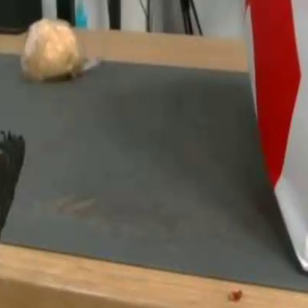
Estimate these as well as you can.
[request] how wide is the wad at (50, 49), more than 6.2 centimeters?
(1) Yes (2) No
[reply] (1) Yes
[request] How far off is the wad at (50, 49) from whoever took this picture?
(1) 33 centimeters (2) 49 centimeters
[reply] (2) 49 centimeters
